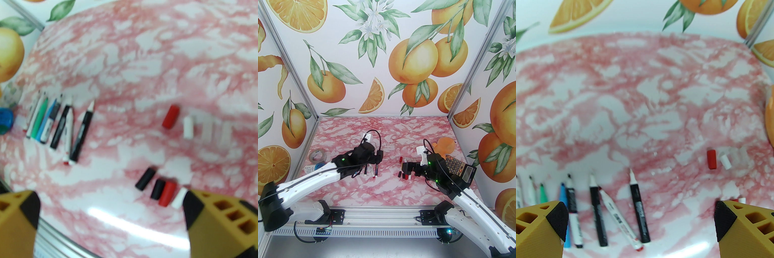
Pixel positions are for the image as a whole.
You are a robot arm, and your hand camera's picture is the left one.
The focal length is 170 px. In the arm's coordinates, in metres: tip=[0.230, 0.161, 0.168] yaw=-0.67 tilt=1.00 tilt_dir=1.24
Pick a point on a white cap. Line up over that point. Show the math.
White cap: at (187, 127)
Where the gripper would land: (164, 196)
Gap right in the image ≈ 0.046 m
Gap up in the image ≈ 0.096 m
Image right, in the arm's axes = (cos(yaw), sin(yaw)) = (cos(-0.67), sin(-0.67)) = (0.784, -0.621)
Image up, in the arm's axes = (-sin(yaw), cos(yaw)) = (0.621, 0.784)
Move = gap right × image right + gap up × image up = 0.046 × (0.784, -0.621) + 0.096 × (0.621, 0.784) = (0.096, 0.047) m
Target = tip + move = (0.230, 0.161) + (0.096, 0.047) = (0.326, 0.208) m
Distance to move = √(0.096² + 0.047²) = 0.107 m
Lined up before the move (within 0.02 m)? 0.107 ≥ 0.02, so no
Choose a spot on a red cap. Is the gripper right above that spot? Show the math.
Red cap: at (170, 116)
Where the gripper would land: (164, 196)
Gap right in the image ≈ 0.022 m
Gap up in the image ≈ 0.120 m
Image right, in the arm's axes = (cos(yaw), sin(yaw)) = (cos(-0.67), sin(-0.67)) = (0.784, -0.621)
Image up, in the arm's axes = (-sin(yaw), cos(yaw)) = (0.621, 0.784)
Move = gap right × image right + gap up × image up = 0.022 × (0.784, -0.621) + 0.120 × (0.621, 0.784) = (0.092, 0.080) m
Target = tip + move = (0.230, 0.161) + (0.092, 0.080) = (0.322, 0.241) m
Distance to move = √(0.092² + 0.080²) = 0.122 m
Lined up (within 0.02 m)? 0.122 ≥ 0.02, so no
